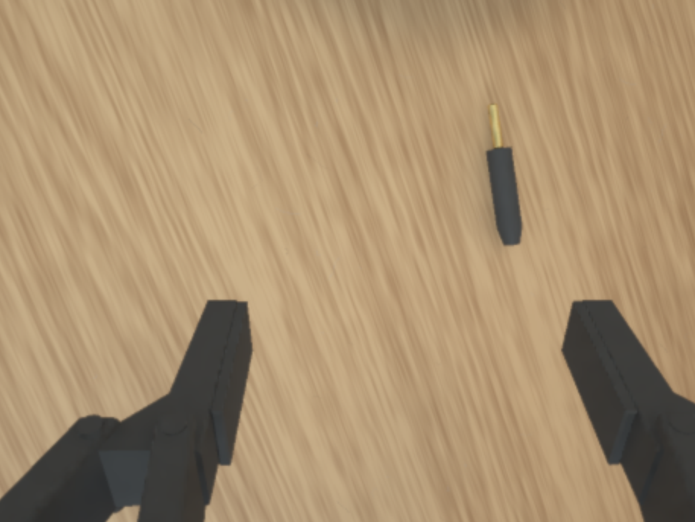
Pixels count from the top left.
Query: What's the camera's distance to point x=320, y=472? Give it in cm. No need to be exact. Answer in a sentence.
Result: In this image, the depth of point x=320, y=472 is roughly 25 centimeters.
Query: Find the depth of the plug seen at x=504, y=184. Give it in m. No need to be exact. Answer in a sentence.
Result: The plug seen at x=504, y=184 appears at a camera distance of 0.25 meters.
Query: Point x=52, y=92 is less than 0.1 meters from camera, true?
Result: no
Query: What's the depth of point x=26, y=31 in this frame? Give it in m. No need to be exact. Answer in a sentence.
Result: In this image, the depth of point x=26, y=31 is roughly 0.21 meters.
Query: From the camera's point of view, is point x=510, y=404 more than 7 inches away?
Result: yes
